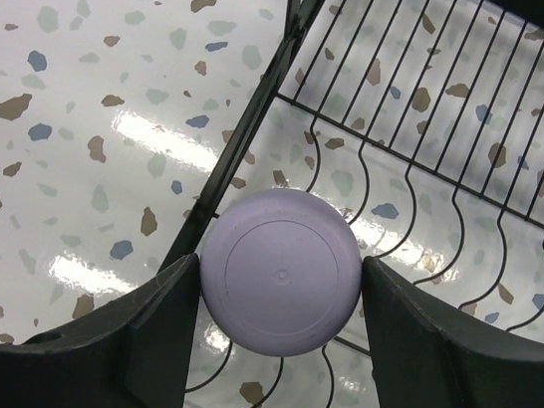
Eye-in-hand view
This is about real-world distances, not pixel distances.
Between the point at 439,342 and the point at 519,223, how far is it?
25.8 cm.
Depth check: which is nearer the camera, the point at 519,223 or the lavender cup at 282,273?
The lavender cup at 282,273.
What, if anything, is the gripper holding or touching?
The gripper is holding a round, lavender object that resembles a cup.
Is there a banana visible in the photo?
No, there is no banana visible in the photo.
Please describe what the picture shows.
The picture shows a round lavender object between two dark gripper fingers, above a black wire rack with wavy sections on a glossy white surface speckled with brown, blue and grey-green flecks.
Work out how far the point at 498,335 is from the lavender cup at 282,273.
6.8 cm.
